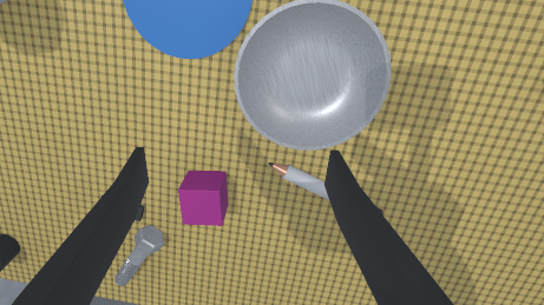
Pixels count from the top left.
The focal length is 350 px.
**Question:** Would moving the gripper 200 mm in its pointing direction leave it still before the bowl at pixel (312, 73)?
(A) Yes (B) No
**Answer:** B

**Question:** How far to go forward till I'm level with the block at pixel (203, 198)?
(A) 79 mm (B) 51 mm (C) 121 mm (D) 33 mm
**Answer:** A

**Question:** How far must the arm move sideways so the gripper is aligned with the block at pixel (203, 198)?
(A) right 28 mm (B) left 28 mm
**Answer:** B

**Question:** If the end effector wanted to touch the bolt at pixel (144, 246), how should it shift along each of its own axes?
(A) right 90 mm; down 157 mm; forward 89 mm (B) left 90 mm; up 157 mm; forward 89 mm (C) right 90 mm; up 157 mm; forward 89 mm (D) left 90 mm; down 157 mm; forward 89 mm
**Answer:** D

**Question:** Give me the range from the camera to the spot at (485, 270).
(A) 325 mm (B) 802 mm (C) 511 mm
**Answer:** A

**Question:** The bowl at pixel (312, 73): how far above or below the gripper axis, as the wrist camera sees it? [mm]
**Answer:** up 11 mm

